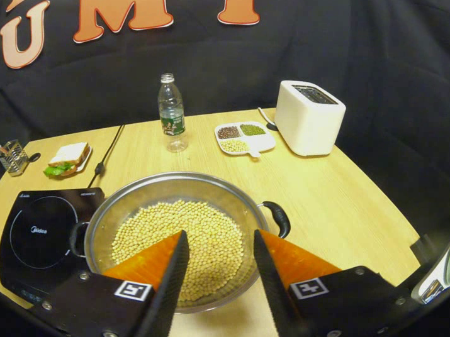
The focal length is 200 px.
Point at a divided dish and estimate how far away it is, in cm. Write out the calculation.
Location: (245, 136)
Edge pixels: (216, 139), (274, 139)
Span in the image = 274 - 216 = 58 px
True span: about 16.2 cm
Distance = focal length * true span / span in the image = 200 * 16.2 / 58 = 55.9 cm
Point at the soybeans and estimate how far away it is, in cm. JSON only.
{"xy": [202, 239], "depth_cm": 29.5}
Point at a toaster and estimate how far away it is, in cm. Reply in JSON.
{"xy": [308, 117], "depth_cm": 42.7}
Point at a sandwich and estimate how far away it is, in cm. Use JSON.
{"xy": [68, 158], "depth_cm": 42.3}
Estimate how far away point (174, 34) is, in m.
0.563
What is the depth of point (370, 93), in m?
0.644
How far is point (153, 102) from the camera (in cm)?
70.2
